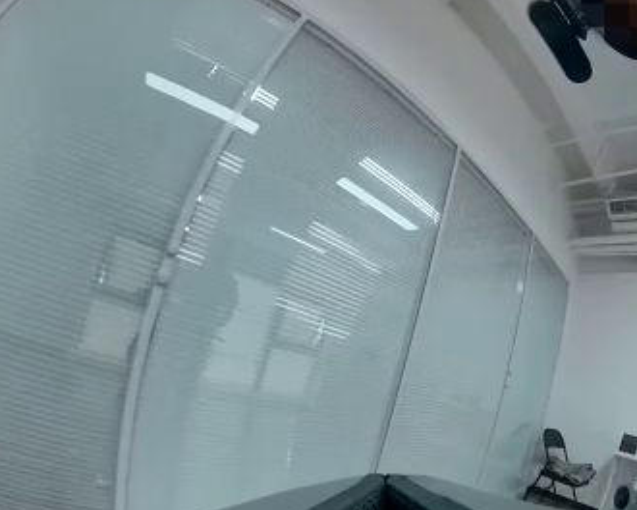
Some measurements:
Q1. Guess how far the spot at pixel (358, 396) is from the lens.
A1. It's about 116.5 cm away.

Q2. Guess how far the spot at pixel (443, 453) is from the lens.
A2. It's about 134.3 cm away.

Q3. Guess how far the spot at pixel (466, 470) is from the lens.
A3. It's about 142.9 cm away.

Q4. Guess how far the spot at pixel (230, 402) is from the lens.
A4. It's about 94.6 cm away.

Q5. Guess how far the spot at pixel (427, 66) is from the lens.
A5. It's about 164.2 cm away.

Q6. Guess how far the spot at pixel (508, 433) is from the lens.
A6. It's about 169.6 cm away.

